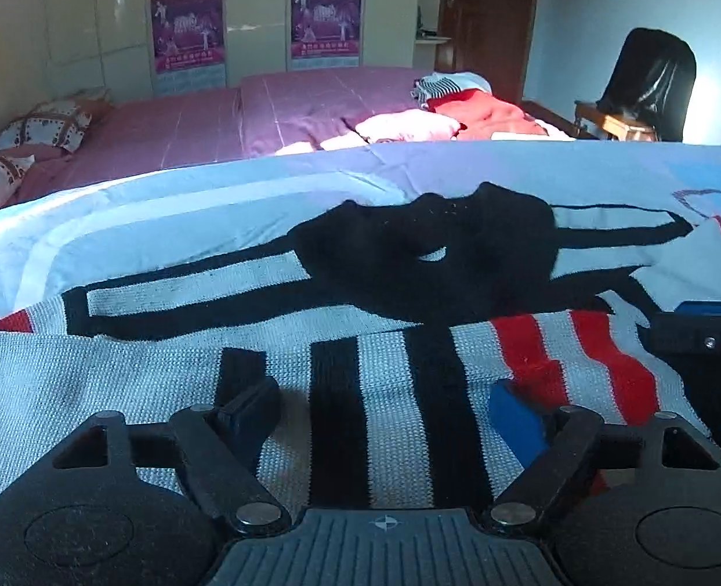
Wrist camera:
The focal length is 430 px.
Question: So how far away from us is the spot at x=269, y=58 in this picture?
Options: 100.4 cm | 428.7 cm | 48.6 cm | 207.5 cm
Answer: 207.5 cm

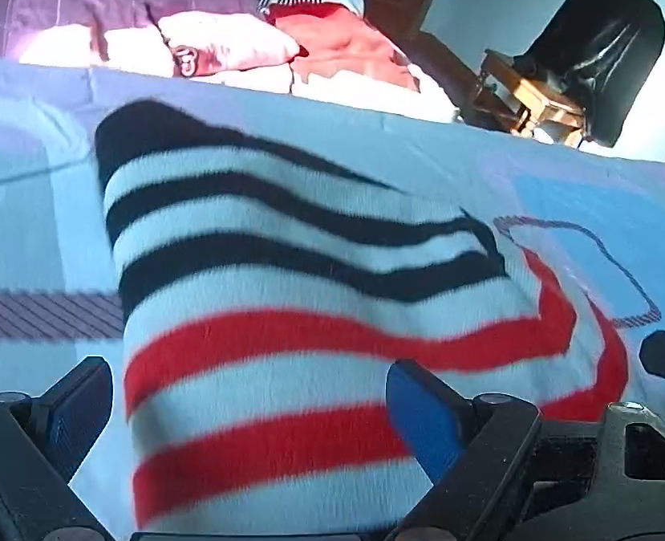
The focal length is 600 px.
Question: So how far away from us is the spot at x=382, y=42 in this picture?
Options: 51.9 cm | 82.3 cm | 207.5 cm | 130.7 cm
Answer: 130.7 cm

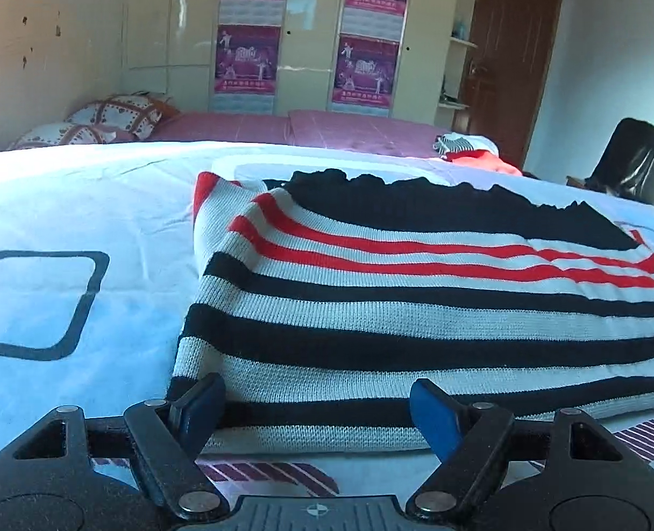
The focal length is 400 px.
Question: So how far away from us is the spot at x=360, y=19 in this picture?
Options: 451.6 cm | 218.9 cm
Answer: 218.9 cm

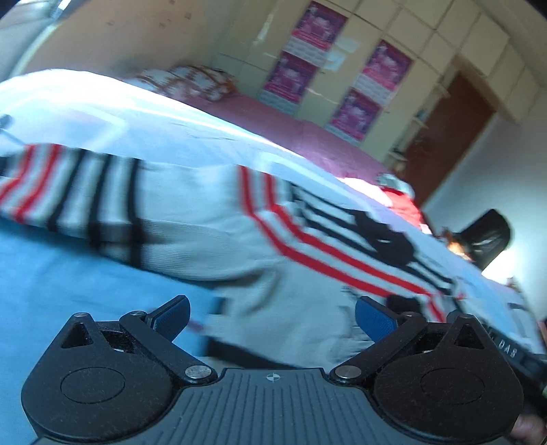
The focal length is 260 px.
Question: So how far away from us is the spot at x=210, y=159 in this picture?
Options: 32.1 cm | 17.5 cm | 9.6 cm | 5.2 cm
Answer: 32.1 cm

